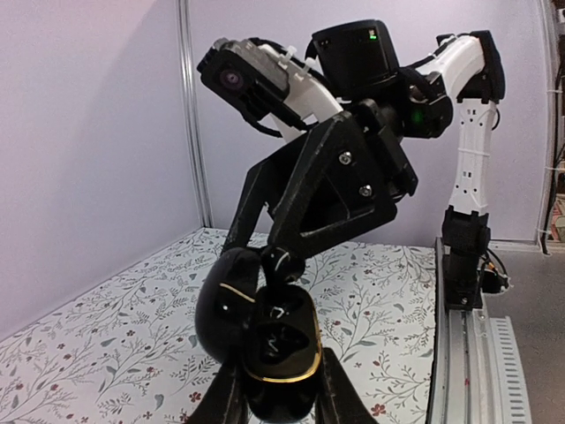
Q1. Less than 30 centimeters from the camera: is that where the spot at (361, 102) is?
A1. Yep

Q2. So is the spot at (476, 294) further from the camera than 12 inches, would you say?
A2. Yep

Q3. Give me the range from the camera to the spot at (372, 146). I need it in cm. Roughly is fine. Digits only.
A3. 16

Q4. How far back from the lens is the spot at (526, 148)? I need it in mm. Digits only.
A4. 537

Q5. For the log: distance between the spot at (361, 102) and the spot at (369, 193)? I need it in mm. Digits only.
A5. 53

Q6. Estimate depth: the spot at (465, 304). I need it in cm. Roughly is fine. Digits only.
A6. 42

